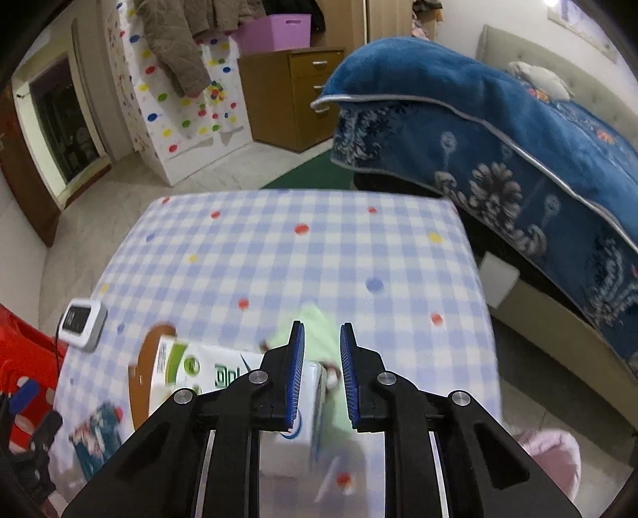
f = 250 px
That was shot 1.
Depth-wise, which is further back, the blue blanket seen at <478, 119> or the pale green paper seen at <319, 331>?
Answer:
the blue blanket
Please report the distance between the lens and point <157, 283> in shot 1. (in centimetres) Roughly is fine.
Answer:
about 22 centimeters
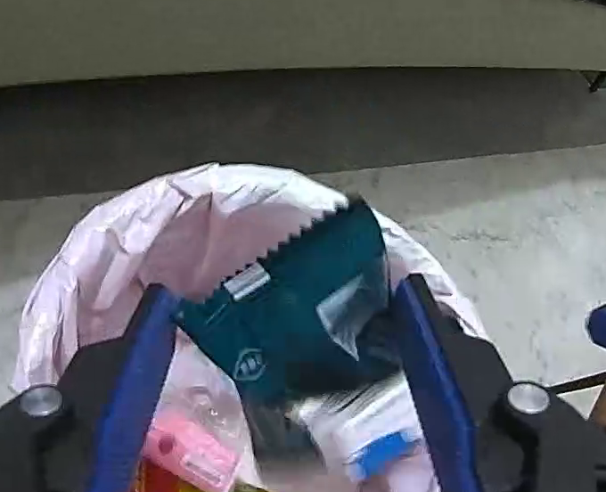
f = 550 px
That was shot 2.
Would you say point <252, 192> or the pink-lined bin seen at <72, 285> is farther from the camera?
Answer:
point <252, 192>
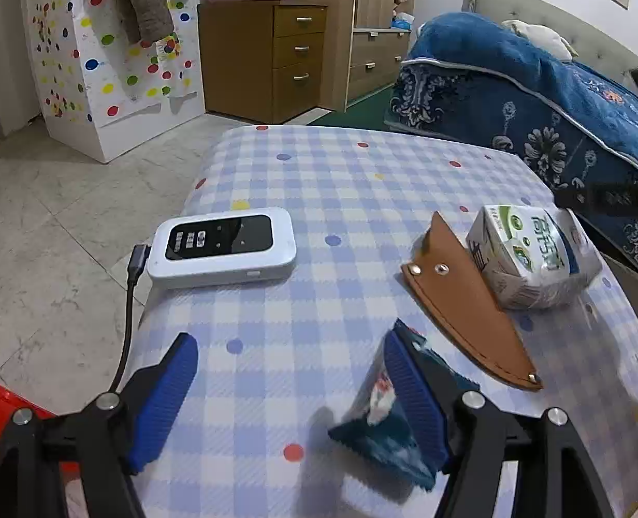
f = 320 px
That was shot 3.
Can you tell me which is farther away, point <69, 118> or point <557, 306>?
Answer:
point <69, 118>
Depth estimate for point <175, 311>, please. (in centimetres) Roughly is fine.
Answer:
about 18 centimeters
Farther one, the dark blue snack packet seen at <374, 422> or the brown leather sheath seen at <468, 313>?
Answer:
the brown leather sheath
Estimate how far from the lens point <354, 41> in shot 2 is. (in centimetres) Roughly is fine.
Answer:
about 61 centimeters
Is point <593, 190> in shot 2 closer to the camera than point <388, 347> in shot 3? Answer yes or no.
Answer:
no
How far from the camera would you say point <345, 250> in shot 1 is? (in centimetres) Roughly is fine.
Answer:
about 23 centimeters
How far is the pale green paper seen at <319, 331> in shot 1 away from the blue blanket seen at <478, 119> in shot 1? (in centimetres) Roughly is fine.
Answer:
about 33 centimeters
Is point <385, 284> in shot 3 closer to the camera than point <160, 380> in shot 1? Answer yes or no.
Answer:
no
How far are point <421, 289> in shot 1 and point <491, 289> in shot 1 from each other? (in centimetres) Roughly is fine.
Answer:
about 32 centimeters
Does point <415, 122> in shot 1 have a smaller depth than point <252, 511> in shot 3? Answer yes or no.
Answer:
no
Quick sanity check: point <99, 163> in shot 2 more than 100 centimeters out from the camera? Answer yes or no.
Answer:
no
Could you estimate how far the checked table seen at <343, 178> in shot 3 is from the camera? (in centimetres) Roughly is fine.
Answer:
about 29 centimeters
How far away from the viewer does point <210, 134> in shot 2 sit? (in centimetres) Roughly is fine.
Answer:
about 70 centimeters
